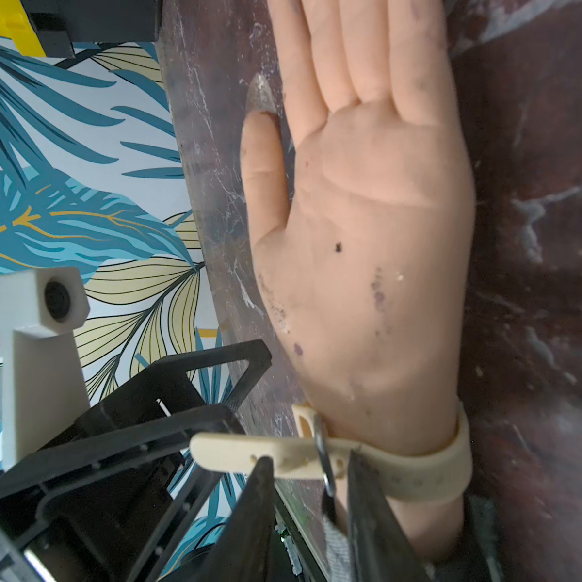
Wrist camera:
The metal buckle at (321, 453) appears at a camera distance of four inches.
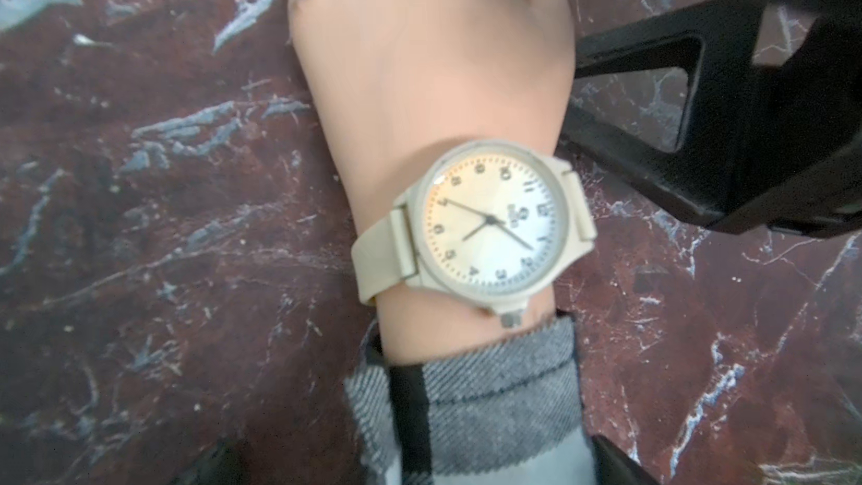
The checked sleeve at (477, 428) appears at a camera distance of three inches.
